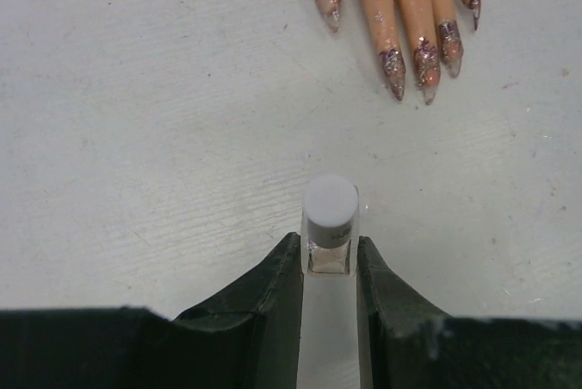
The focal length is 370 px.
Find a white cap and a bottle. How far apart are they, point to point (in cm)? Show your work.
White cap: pixel (331, 192), depth ≈ 10.1 cm
Bottle: pixel (328, 233), depth ≈ 10.7 cm
Difference across the image ≈ 1.1 cm
Depth difference = 10.7 − 10.1 = 0.6 cm
Distance = √(difference across the image² + depth difference²) = √(1.1² + 0.6²) = 1.3 cm
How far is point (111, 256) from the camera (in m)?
0.185
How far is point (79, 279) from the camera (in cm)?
18.2
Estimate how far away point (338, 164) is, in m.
0.208
